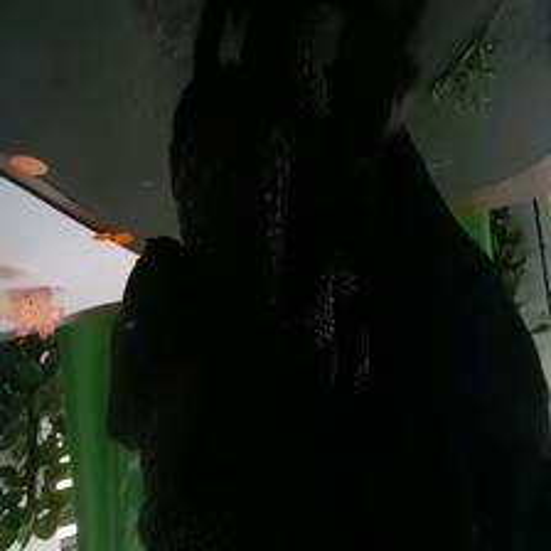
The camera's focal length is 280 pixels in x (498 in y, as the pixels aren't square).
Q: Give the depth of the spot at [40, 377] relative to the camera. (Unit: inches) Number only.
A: 97.1
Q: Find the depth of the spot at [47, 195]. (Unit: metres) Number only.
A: 0.146
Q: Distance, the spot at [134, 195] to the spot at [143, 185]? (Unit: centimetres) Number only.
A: 1.0
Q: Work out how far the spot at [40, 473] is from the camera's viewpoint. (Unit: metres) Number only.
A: 2.460
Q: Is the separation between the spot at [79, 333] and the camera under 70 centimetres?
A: nope
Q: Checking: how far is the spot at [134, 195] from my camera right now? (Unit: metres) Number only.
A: 0.168
